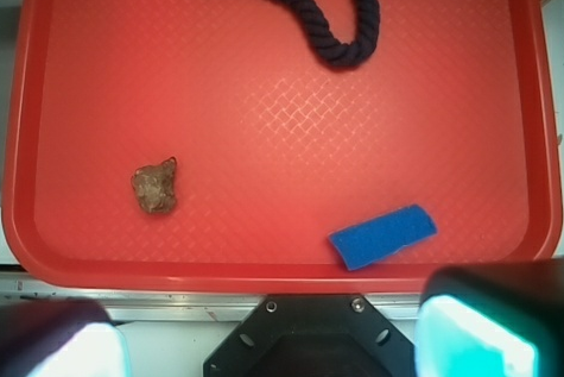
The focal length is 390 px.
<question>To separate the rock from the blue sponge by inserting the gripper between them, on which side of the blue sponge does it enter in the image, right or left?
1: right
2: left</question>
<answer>2</answer>
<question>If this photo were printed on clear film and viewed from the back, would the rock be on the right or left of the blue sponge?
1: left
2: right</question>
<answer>2</answer>
